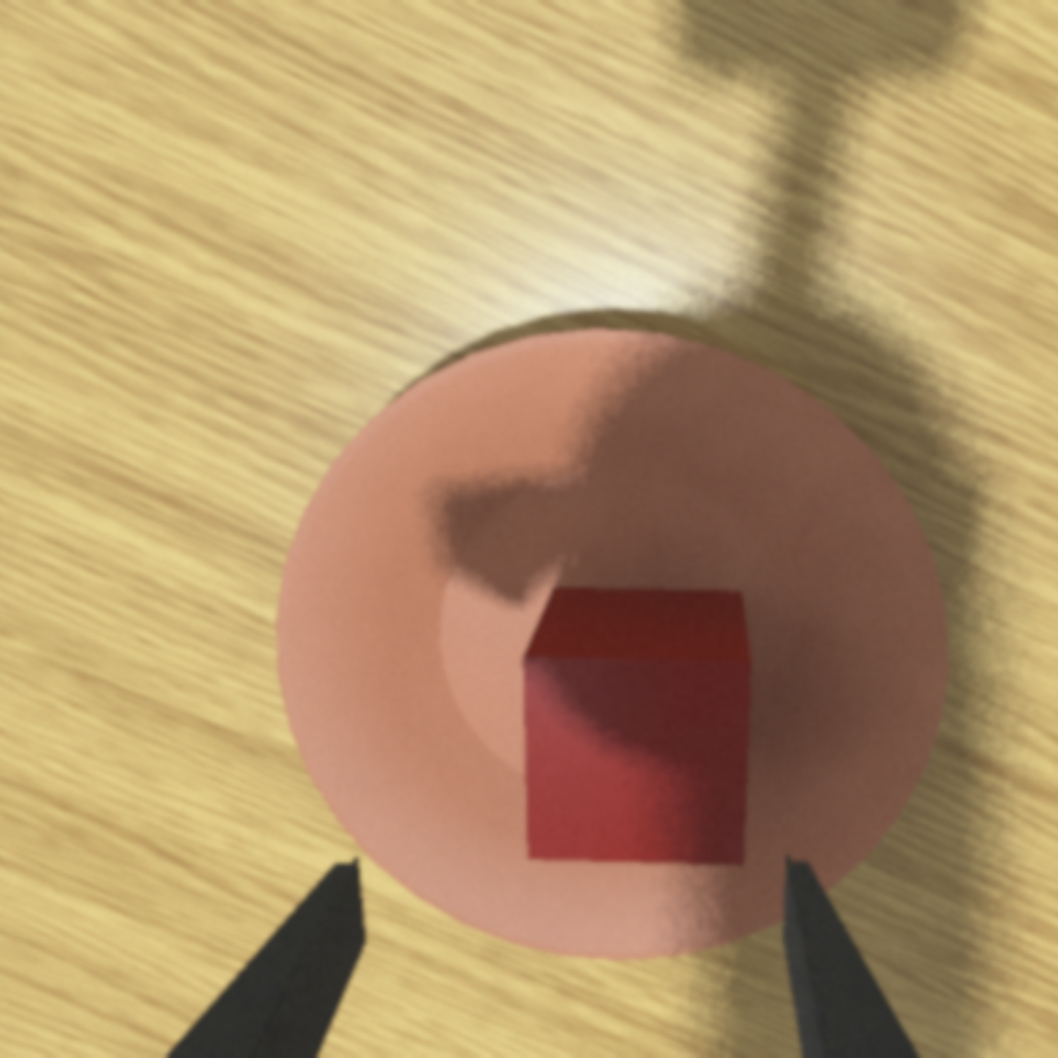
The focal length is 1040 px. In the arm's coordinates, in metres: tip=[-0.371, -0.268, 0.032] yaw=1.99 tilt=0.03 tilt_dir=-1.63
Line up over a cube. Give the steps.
Cube: at (637, 725)
Going straight down, the gripper lands at: (610, 704)
Gap right in the picture ≈ 0.006 m
Gap up in the picture ≈ -0.005 m
Picture right, in the arm's axes = (cos(yaw), sin(yaw)) = (cos(1.99), sin(1.99)) = (-0.407, 0.913)
Picture up, in the arm's axes = (-sin(yaw), cos(yaw)) = (-0.913, -0.407)
Move = gap right × picture right + gap up × picture up = 0.006 × (-0.407, 0.913) + (-0.005) × (-0.913, -0.407) = (0.002, 0.008) m
Goal = tip + move = (-0.371, -0.268) + (0.002, 0.008) = (-0.369, -0.260) m
Distance to move = √(0.002² + 0.008²) = 0.008 m
Lined up before the move (within 0.02 m)? 0.008 < 0.02, so yes
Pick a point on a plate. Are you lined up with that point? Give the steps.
Plate: at (629, 508)
Going straight down, the gripper lands at: (610, 704)
Gap right in the picture ≈ 0.002 m
Gap up in the picture ≈ 0.031 m
Picture right, in the arm's axes = (cos(yaw), sin(yaw)) = (cos(1.99), sin(1.99)) = (-0.407, 0.913)
Picture up, in the arm's axes = (-sin(yaw), cos(yaw)) = (-0.913, -0.407)
Move = gap right × picture right + gap up × picture up = 0.002 × (-0.407, 0.913) + 0.031 × (-0.913, -0.407) = (-0.029, -0.011) m
Goal = tip + move = (-0.371, -0.268) + (-0.029, -0.011) = (-0.400, -0.279) m
Distance to move = √((-0.029)² + (-0.011)²) = 0.031 m
Lined up (within 0.02 m)? 0.031 ≥ 0.02, so no
